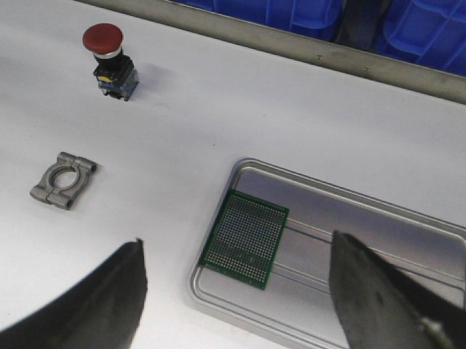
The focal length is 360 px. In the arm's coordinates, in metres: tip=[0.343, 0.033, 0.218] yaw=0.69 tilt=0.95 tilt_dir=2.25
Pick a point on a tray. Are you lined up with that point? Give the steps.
Tray: pixel (424, 246)
Spot straight below the gripper: (236, 347)
Gap right in the picture ≈ 0.168 m
Gap up in the picture ≈ 0.074 m
Picture right, in the arm's axes = (cos(yaw), sin(yaw)) = (cos(0.69), sin(0.69)) = (0.771, 0.637)
Picture up, in the arm's axes = (-sin(yaw), cos(yaw)) = (-0.637, 0.771)
Move = gap right × picture right + gap up × picture up = 0.168 × (0.771, 0.637) + 0.074 × (-0.637, 0.771) = (0.082, 0.164) m
Target = tip + move = (0.343, 0.033) + (0.082, 0.164) = (0.425, 0.197) m
Length of the move = √(0.082² + 0.164²) = 0.183 m
Lined up (within 0.02 m)? 0.183 ≥ 0.02, so no
